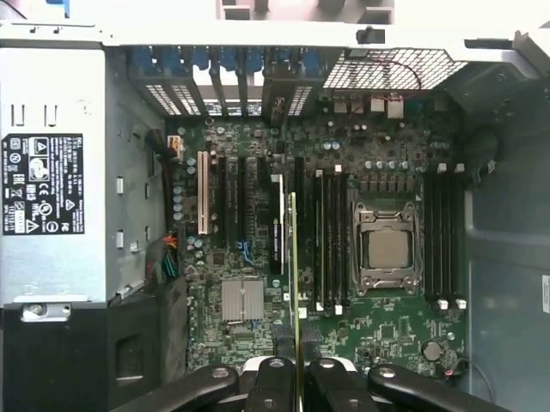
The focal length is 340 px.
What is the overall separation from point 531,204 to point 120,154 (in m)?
0.340

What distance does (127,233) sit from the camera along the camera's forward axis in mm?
258

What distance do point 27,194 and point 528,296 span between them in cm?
39.6

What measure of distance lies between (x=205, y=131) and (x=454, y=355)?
37.0 centimetres

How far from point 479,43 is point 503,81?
0.048 meters

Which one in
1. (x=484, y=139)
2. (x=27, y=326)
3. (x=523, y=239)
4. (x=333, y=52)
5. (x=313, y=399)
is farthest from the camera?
(x=484, y=139)

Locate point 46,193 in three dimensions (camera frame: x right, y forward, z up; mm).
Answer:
(-144, 214, 11)

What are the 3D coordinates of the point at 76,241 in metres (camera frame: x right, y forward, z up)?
(-0.126, 0.215, -0.019)

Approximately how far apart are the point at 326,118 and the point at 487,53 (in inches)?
6.39

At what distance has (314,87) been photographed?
278 millimetres

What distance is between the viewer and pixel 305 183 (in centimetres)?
37.1

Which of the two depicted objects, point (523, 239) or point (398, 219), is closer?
point (523, 239)

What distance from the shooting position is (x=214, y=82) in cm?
27.0

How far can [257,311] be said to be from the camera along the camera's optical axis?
360 millimetres

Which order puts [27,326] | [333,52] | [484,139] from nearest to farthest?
[27,326] → [333,52] → [484,139]

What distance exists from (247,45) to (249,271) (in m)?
0.227

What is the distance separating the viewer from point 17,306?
21.2cm

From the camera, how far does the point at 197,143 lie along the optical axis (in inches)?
14.36

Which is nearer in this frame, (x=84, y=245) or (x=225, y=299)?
(x=84, y=245)

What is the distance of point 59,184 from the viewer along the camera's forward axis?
0.704 feet

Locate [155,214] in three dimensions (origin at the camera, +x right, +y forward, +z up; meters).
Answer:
(-0.114, 0.328, -0.003)

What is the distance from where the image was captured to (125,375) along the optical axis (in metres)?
0.230

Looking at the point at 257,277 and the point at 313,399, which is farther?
the point at 257,277
